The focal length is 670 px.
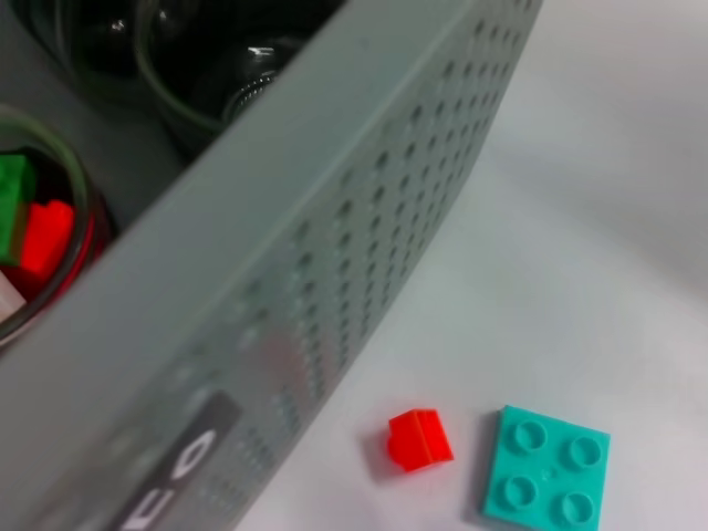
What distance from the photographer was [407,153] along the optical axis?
0.374ft

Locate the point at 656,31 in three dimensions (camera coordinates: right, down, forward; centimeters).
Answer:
(12.2, -9.4, 26.9)

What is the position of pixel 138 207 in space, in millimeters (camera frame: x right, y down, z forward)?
(-70, -21, 229)

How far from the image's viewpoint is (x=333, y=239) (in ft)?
0.331

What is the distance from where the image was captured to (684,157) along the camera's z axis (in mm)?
246

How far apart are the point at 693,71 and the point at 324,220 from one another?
229 millimetres

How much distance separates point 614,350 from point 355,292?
11.4 centimetres

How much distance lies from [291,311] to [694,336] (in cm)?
16.7

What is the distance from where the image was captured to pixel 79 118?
0.796 ft

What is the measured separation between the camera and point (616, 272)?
0.227 metres

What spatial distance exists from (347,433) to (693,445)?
10.4 cm

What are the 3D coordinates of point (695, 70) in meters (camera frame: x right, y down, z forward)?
(0.134, -0.077, 0.261)

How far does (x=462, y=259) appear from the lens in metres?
0.228

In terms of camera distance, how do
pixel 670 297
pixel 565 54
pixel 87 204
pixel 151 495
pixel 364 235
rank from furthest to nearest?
1. pixel 565 54
2. pixel 670 297
3. pixel 87 204
4. pixel 364 235
5. pixel 151 495

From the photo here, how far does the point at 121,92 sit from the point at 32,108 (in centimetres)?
4.3

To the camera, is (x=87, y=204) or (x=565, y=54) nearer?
(x=87, y=204)

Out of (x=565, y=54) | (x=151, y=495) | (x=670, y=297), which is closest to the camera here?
(x=151, y=495)

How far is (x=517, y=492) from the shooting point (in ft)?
0.623

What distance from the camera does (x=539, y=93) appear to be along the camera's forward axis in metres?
0.256

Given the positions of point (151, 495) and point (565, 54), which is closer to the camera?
point (151, 495)

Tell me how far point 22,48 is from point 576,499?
0.245m

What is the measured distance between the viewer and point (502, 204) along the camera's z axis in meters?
0.237

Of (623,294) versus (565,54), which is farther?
(565,54)
